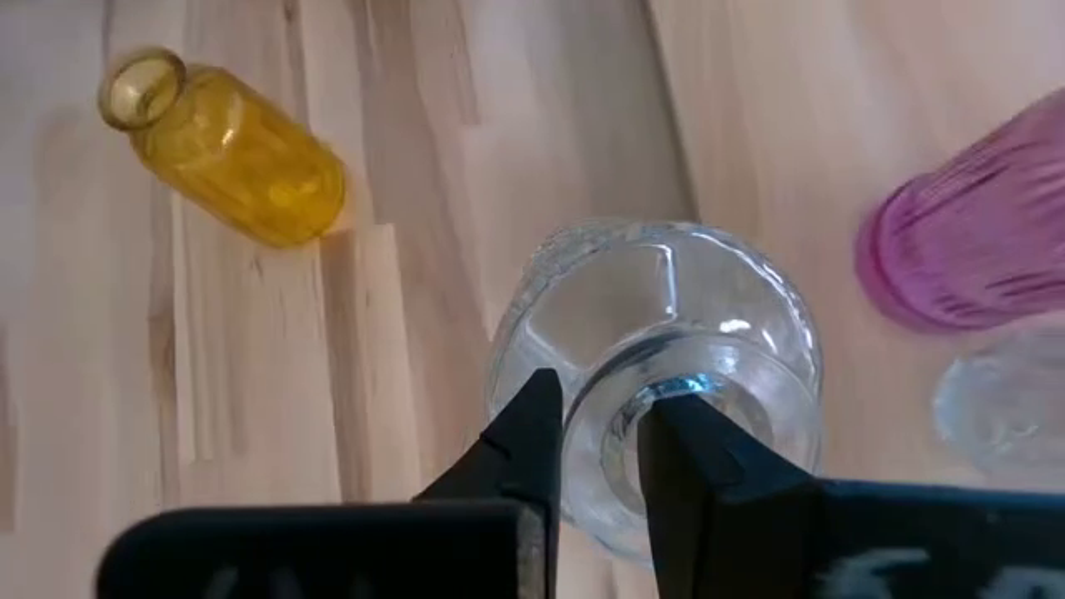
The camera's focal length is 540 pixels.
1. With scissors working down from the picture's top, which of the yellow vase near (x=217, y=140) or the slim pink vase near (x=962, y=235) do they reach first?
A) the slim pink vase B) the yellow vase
B) the yellow vase
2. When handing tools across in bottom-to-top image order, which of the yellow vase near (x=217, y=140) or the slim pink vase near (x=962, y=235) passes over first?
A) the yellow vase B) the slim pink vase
B) the slim pink vase
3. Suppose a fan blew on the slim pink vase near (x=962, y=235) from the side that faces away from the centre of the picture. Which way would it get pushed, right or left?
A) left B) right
A) left
